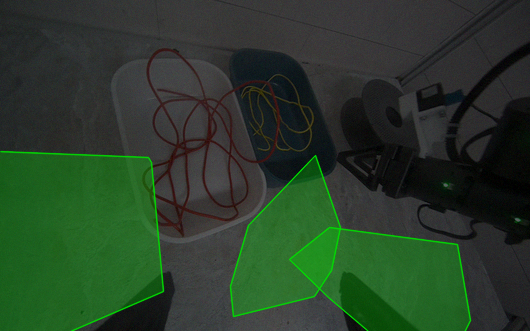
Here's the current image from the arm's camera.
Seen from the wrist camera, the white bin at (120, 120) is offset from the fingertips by 0.161 metres left.
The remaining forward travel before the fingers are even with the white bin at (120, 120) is 0.170 metres.
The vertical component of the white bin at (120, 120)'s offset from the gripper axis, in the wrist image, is 0.044 metres up.
